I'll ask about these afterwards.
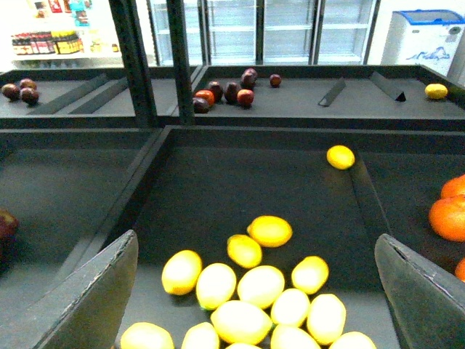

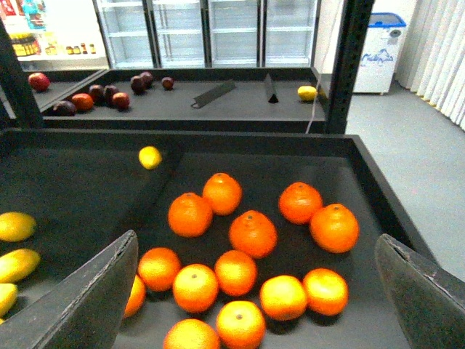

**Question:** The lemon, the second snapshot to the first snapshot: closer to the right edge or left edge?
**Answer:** right edge

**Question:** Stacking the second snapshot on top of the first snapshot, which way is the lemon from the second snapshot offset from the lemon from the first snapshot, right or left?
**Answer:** left

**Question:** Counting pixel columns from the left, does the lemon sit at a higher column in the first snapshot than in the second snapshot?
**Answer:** yes

